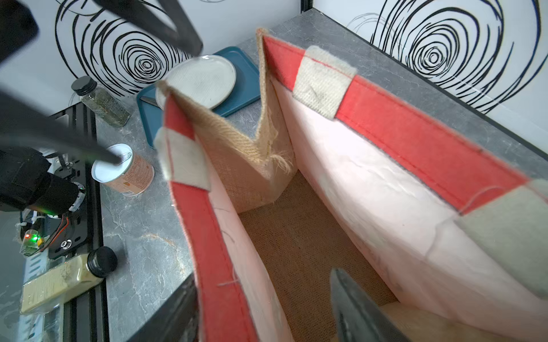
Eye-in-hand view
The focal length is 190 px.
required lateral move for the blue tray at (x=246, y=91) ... Left
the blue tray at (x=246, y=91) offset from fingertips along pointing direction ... 43.2 centimetres
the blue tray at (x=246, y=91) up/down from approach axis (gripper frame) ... Up 3.9 centimetres
